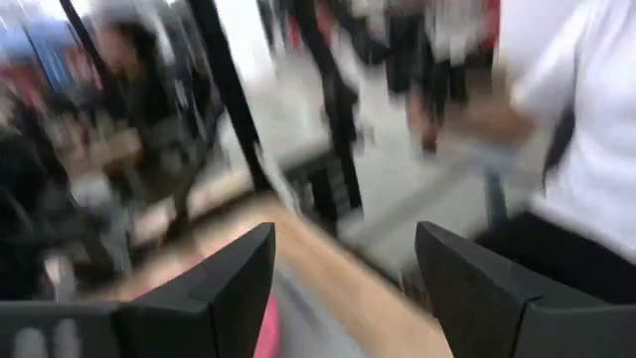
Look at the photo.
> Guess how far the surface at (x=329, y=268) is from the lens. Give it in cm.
49 cm
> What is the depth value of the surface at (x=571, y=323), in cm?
5 cm
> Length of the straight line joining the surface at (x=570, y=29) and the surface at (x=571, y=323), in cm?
57 cm
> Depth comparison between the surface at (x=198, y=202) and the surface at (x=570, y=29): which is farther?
the surface at (x=198, y=202)
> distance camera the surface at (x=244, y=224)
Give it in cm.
65 cm
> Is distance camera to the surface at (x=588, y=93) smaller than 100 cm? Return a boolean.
true
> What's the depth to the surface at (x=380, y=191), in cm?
209 cm
